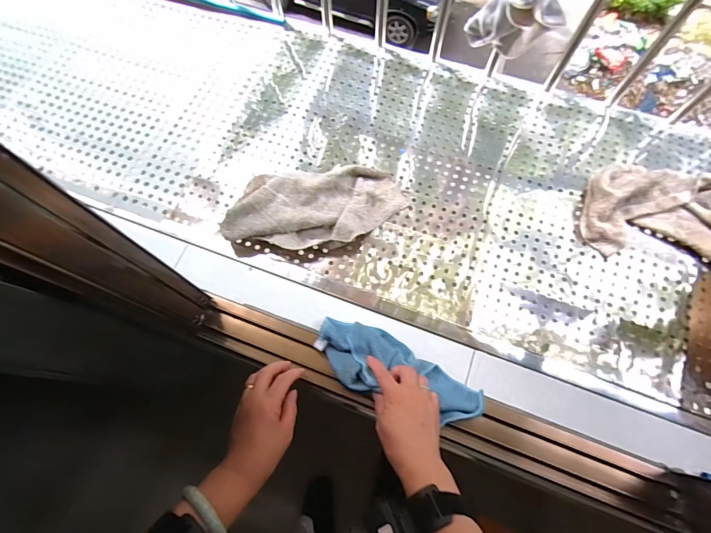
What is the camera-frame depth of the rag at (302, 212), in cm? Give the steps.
Opposite edges: (220, 223), (409, 203)
Physical span parallel to the image plane ≈ 31.2 cm
Span in the image = √((409 − 220)² + (223 − 203)²) = 190 px
Focal length ≈ 370 px
Depth = focal length × physical span / span in the image = 370 × 31.2 / 190 = 60.8 cm
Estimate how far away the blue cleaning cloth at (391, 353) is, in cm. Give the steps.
Opposite edges: (314, 342), (484, 407)
Physical span parallel to the image plane ≈ 25.3 cm
Span in the image = √((484 − 314)² + (407 − 342)²) = 182 px
Depth = focal length × physical span / span in the image = 370 × 25.3 / 182 = 51.4 cm
